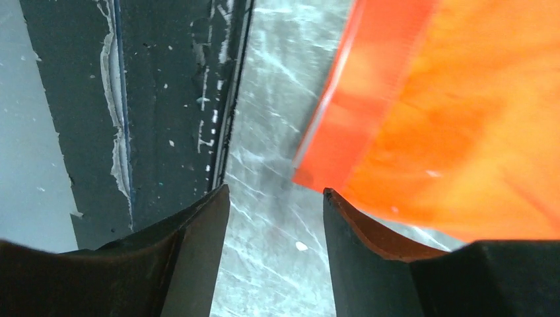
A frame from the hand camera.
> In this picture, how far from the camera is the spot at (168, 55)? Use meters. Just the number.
0.162
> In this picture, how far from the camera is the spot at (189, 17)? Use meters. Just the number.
0.149
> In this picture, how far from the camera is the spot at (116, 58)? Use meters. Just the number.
0.165
